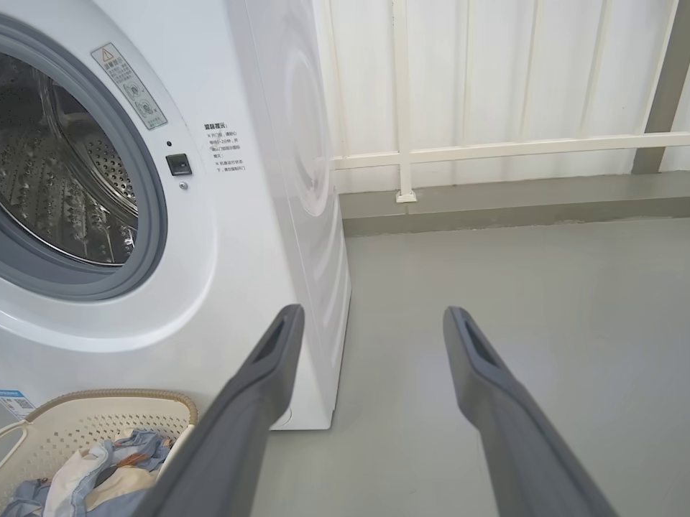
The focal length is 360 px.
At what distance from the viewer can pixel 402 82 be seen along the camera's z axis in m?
0.95

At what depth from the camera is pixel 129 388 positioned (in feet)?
1.74

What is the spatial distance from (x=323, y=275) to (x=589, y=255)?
0.74m

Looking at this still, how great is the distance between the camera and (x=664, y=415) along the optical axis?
0.50 m

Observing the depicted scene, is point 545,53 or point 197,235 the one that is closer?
point 197,235

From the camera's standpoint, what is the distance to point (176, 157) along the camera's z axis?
0.35 m

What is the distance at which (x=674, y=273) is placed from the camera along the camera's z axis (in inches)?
30.46

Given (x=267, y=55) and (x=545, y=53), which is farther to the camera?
(x=545, y=53)

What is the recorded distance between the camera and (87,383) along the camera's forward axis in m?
0.53

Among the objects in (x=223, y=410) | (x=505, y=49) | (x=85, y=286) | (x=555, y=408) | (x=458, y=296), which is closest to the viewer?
(x=223, y=410)

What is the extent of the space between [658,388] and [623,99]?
0.84 meters

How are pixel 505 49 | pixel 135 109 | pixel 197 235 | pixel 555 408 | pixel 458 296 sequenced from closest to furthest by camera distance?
pixel 135 109 → pixel 197 235 → pixel 555 408 → pixel 458 296 → pixel 505 49

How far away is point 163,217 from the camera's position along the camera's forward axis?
0.39m

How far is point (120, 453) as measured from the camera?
495mm

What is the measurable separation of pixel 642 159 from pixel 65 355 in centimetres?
156.8

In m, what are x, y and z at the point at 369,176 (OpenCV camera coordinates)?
(0.080, -0.270, 1.167)

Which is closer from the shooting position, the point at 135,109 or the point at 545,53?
the point at 135,109

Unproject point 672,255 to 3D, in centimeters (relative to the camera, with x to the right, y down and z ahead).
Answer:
(82.4, -0.8, 83.8)

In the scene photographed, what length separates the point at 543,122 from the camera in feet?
3.33

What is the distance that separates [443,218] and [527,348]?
1.738 ft

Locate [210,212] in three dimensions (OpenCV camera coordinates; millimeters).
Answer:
(-140, -47, 376)

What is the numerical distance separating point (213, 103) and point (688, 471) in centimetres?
71.2

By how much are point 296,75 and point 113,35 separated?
0.21m
